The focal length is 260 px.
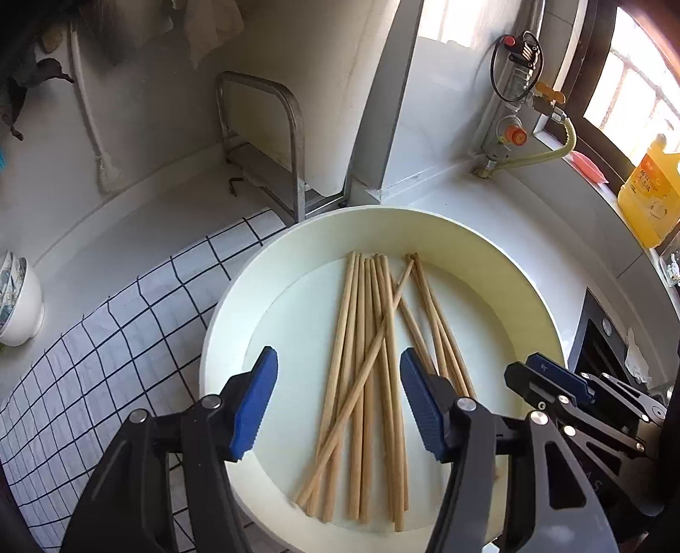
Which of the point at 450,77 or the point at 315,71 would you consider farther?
the point at 450,77

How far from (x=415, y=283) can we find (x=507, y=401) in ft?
0.50

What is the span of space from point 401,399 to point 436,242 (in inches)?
5.98

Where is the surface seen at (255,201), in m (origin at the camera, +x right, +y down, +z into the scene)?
(-0.114, -0.102, 0.334)

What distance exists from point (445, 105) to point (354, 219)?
20.4cm

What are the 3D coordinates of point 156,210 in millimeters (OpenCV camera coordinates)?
(-277, -103, 317)

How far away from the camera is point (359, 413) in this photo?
17.6 cm

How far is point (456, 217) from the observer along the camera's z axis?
358 millimetres

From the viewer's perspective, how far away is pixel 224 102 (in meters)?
0.29

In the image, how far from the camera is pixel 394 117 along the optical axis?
228 mm

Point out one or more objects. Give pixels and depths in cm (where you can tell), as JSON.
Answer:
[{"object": "black-checked white cloth", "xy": [104, 341]}, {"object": "metal rack", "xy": [271, 140], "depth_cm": 25.3}, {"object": "yellow bottle", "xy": [652, 191]}, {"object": "round cream basin", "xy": [502, 260], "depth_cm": 21.7}]

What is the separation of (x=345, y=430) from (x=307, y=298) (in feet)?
0.39

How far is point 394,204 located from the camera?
0.33 metres

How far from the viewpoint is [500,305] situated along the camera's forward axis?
0.23 m

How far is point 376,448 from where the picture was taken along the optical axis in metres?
0.16

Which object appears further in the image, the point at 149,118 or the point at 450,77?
the point at 149,118

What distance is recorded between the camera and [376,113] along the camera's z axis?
23.4 cm

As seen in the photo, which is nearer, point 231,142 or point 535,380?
point 535,380
